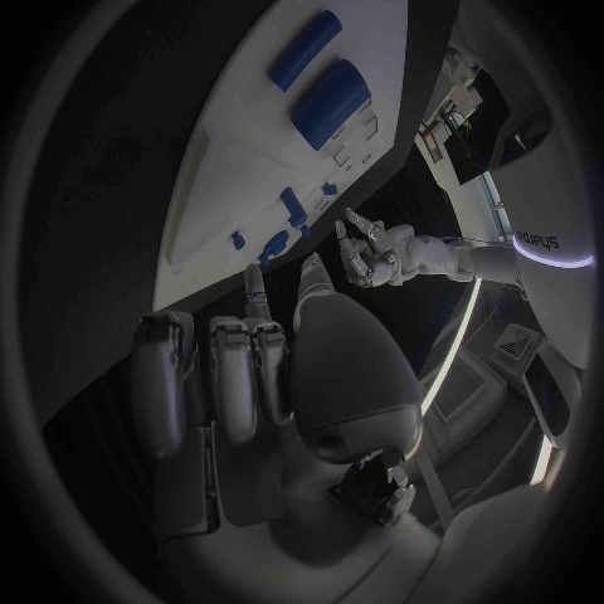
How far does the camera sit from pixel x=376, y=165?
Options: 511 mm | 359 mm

359 mm

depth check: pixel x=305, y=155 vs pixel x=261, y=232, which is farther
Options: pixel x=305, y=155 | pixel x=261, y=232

pixel x=261, y=232

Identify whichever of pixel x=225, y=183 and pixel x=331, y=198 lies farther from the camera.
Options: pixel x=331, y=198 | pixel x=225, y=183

pixel x=331, y=198

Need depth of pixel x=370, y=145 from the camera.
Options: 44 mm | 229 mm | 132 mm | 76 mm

229 mm

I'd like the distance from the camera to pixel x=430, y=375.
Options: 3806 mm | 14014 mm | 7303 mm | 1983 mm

1983 mm

